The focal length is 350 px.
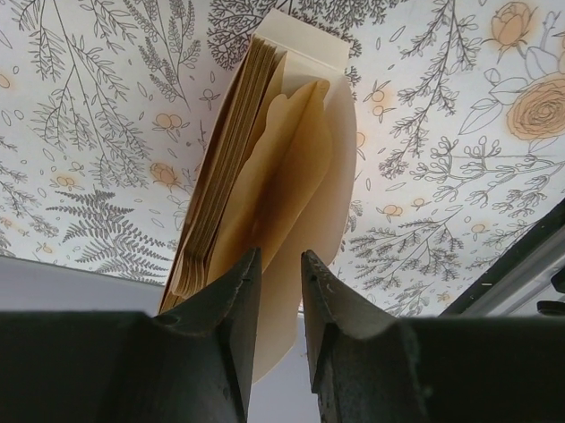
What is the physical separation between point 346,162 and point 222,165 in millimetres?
57

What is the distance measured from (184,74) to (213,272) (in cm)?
11.5

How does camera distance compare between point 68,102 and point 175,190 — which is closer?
point 68,102

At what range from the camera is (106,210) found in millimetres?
284

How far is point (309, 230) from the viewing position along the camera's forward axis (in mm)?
160

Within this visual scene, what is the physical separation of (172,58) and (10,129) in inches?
5.28

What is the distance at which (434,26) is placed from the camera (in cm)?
16.7

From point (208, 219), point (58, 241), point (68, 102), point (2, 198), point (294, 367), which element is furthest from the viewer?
point (294, 367)

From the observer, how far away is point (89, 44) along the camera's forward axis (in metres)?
0.190

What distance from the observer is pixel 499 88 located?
0.184 meters

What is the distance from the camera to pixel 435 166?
0.734 feet

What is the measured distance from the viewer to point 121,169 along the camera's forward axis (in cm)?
25.1

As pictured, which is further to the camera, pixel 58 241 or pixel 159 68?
pixel 58 241

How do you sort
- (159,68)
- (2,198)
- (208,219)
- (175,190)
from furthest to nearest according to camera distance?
(2,198) → (175,190) → (159,68) → (208,219)

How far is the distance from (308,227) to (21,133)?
214 mm

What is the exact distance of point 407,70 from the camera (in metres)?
0.183

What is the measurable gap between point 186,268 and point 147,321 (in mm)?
108

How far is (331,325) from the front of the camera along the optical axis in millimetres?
74

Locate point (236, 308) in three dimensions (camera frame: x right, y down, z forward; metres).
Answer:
(-0.011, 0.024, 0.086)

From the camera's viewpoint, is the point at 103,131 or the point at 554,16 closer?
the point at 554,16

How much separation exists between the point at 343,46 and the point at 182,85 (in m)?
0.093

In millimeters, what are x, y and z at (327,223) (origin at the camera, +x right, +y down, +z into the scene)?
(20, 5, 157)

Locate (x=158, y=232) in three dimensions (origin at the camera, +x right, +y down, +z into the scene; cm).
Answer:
(-10.6, 1.7, 29.7)
